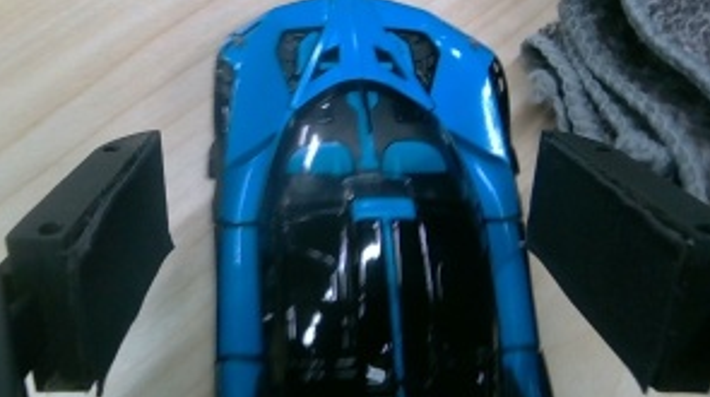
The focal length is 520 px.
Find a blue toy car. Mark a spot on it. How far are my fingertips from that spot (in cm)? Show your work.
Where the fingertips would meet: at (341, 165), depth ≈ 11.4 cm
Blue toy car: at (379, 328), depth ≈ 8.7 cm
Ahead = object depth - fingertip depth = 8.7 - 11.4 = -2.7 cm
Right of the fingertips ≈ 0.4 cm
Down from the fingertips ≈ 2.6 cm
Straight-line distance = √(ahead² + right² + down²) = √((-2.7)² + 0.4² + 2.6²) = 3.8 cm
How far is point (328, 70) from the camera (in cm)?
11.9
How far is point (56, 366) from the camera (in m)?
0.066
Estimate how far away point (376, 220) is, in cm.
9.3
